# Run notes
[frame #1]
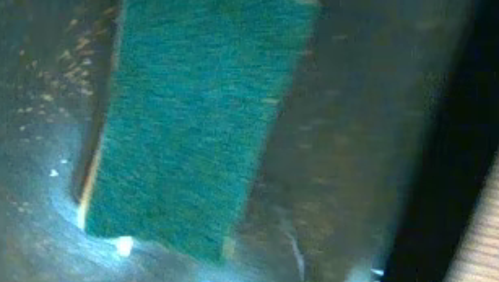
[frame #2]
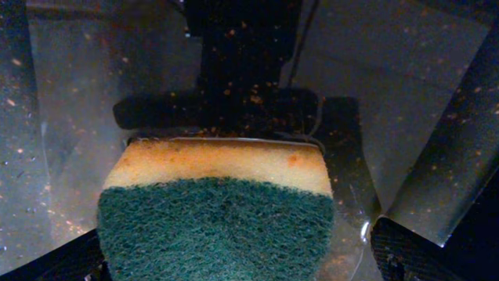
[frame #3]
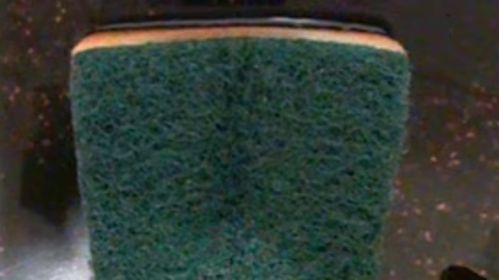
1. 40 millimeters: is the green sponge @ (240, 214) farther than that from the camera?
yes
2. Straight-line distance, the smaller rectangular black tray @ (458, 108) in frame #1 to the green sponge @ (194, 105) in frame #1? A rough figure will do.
~95 millimeters
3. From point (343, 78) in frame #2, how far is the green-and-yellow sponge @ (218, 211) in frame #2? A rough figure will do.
~50 millimeters
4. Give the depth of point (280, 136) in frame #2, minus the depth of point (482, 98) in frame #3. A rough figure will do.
-44 millimeters
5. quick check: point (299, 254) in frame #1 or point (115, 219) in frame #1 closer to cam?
point (115, 219) in frame #1
